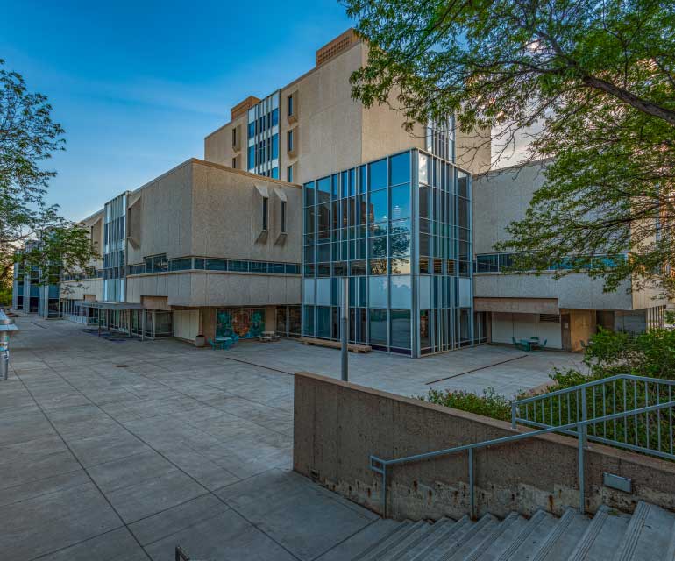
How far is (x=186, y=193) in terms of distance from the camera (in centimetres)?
2188

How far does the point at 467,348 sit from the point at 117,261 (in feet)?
97.3

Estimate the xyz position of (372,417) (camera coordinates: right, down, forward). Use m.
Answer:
(0.63, 2.51, 6.59)

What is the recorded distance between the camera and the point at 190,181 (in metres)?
21.5

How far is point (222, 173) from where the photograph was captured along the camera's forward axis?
22.8 metres

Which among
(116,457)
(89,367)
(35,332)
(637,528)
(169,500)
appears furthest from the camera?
(35,332)

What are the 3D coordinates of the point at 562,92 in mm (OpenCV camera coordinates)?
(3822, -3196, 6121)

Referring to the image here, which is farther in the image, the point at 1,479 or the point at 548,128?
the point at 548,128

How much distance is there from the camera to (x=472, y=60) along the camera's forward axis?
6.49 meters

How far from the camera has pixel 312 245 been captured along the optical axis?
2609 centimetres

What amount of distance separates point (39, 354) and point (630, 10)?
1103 inches

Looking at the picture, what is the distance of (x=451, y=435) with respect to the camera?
5.52 metres

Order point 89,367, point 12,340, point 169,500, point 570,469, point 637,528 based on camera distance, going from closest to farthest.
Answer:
point 637,528 < point 570,469 < point 169,500 < point 89,367 < point 12,340

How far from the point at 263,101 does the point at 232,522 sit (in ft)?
119

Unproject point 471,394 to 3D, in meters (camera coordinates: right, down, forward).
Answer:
(2.65, 2.27, 7.13)

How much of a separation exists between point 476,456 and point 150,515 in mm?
5246

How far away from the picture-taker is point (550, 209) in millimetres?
10844

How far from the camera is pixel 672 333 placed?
6.75 metres

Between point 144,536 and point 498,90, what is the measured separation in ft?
32.5

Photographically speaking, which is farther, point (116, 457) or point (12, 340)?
point (12, 340)

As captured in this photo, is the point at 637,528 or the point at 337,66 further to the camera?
the point at 337,66

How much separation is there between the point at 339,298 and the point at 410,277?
5343mm

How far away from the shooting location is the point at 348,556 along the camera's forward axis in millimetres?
5148
